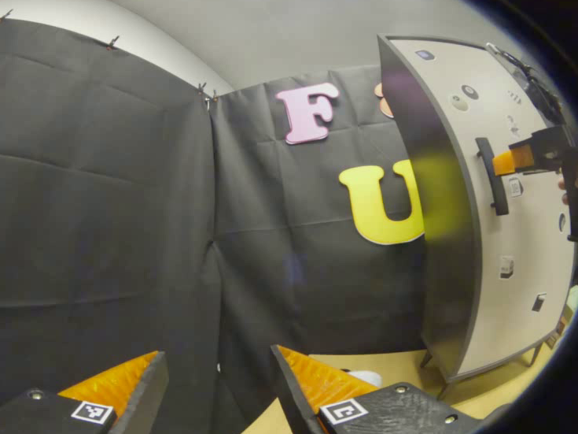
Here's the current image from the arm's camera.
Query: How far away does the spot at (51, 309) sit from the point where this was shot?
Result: About 344mm.
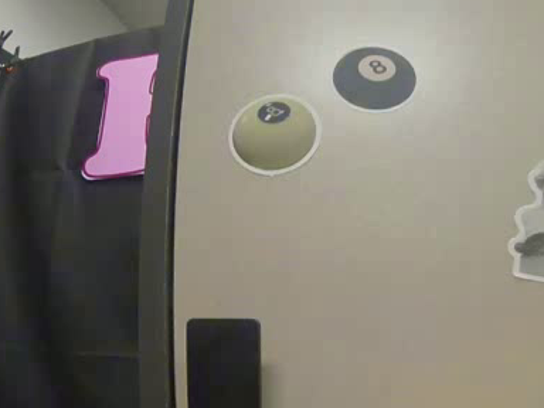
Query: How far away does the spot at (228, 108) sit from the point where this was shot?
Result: About 237mm.
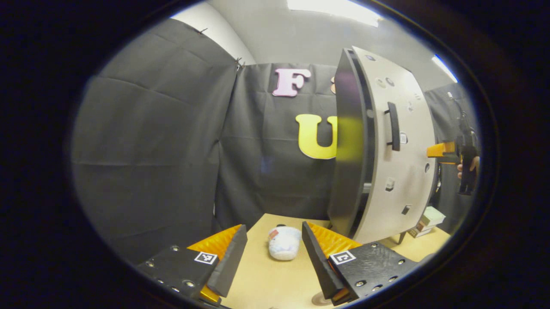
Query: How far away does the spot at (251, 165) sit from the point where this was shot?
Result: About 882mm.
